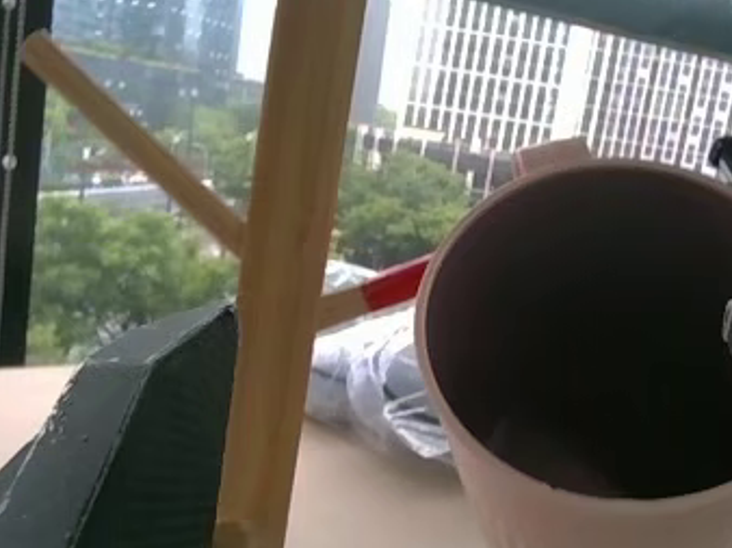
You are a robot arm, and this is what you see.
Pixel (525, 196) appears at a camera distance of 180 millimeters.
Pixel (24, 510) appears at a camera distance of 63 millimeters.
Pixel (170, 334) appears at a camera distance of 87 millimeters.
Pixel (317, 9) appears at a camera distance of 168 millimeters.
Pixel (466, 222) appears at a camera distance of 176 millimeters.
Pixel (3, 351) appears at a camera distance of 804 millimeters.
